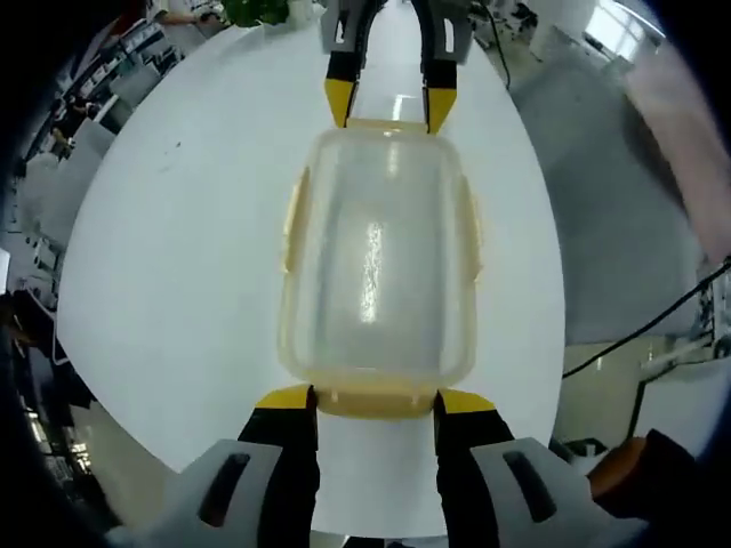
Point (x=496, y=395) has a depth from the camera of 19cm.
Measured in 3D, the distance from point (x=476, y=360) to point (x=361, y=256) is 14cm.
Of the pair point (x=171, y=219) and point (x=476, y=360), the one farther out is point (x=171, y=219).
Point (x=409, y=312) appears at a camera distance of 18cm.
Point (x=361, y=256) appears at a camera distance of 19cm.
Seen from the camera, point (x=474, y=159) lies at a depth of 26cm.
From point (x=474, y=159) to point (x=170, y=200) it is 43cm.
